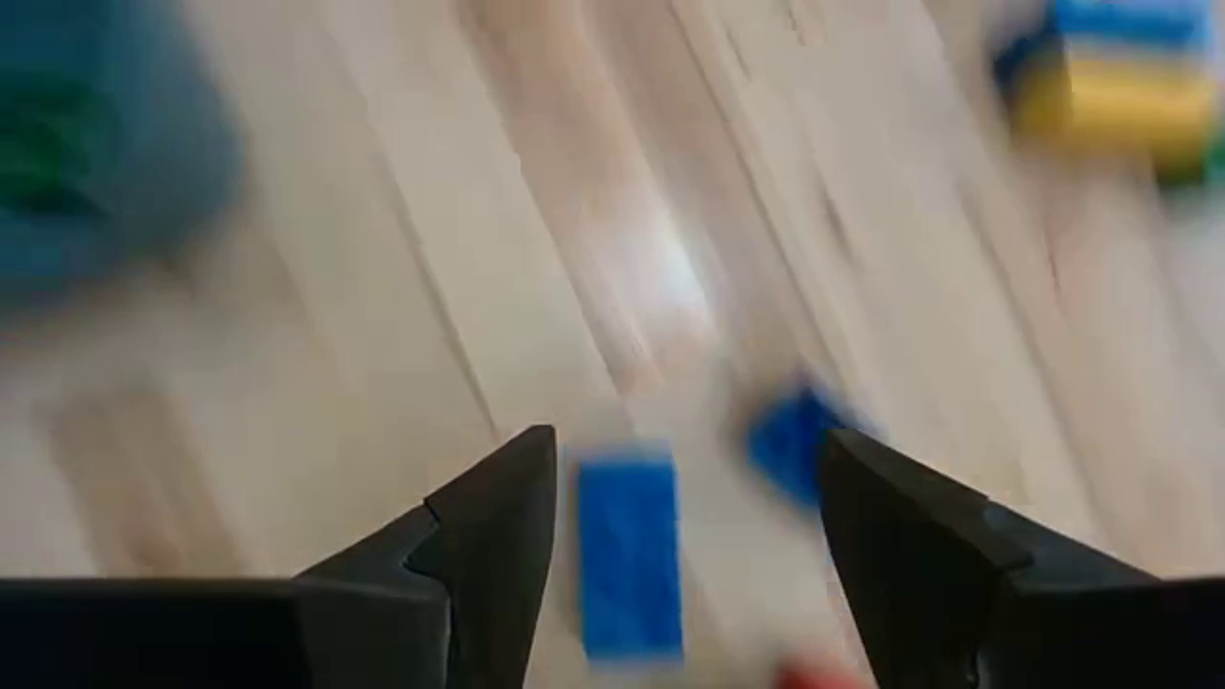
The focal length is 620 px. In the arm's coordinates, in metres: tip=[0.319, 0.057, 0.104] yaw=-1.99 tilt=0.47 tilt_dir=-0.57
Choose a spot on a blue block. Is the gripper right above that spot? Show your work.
Blue block: pixel (628, 555)
Going straight down, the gripper lands at: (625, 432)
Error right in the picture ≈ 0.000 m
Error up in the picture ≈ -0.038 m
Picture right, in the arm's axes = (cos(yaw), sin(yaw)) = (cos(-1.99), sin(-1.99)) = (-0.407, -0.913)
Picture up, in the arm's axes = (-sin(yaw), cos(yaw)) = (0.913, -0.407)
Move = error right * picture right + error up * picture up = 0.000 * (-0.407, -0.913) + (-0.038) * (0.913, -0.407) = (-0.035, 0.015) m
Target = tip + move = (0.319, 0.057) + (-0.035, 0.015) = (0.284, 0.072) m
Distance to move = sqrt((-0.035)^2 + 0.015^2) = 0.038 m
Lined up (within 0.02 m)? 0.038 >= 0.02, so no
